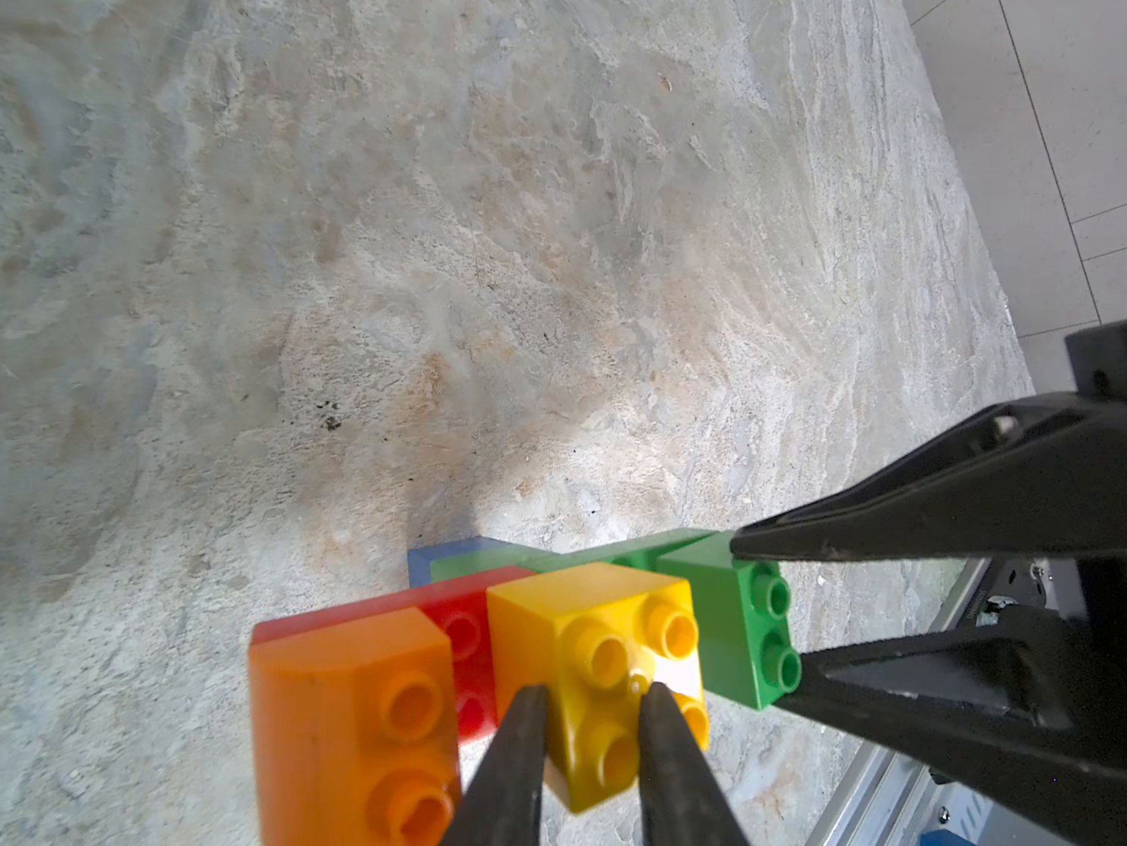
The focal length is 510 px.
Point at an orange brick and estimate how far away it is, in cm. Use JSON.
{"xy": [352, 698], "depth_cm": 7.4}
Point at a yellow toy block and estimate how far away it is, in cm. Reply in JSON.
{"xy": [592, 631], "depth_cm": 8.6}
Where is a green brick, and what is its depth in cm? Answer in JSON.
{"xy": [739, 589], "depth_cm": 12.2}
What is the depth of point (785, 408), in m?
0.33
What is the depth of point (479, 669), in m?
0.11
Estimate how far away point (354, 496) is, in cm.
19.4
